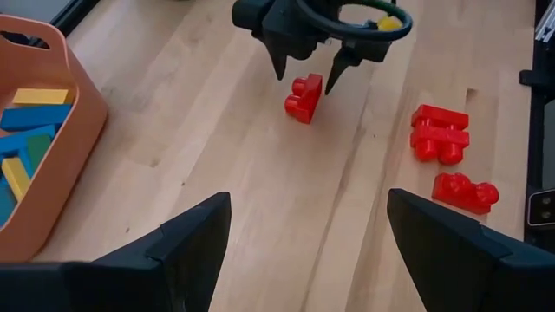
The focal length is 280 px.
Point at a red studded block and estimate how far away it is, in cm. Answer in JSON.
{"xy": [440, 139], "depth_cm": 35.8}
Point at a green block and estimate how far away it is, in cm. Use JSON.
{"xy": [37, 141], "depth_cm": 34.5}
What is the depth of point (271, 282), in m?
0.320
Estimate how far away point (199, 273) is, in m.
0.076
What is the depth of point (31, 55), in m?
0.357
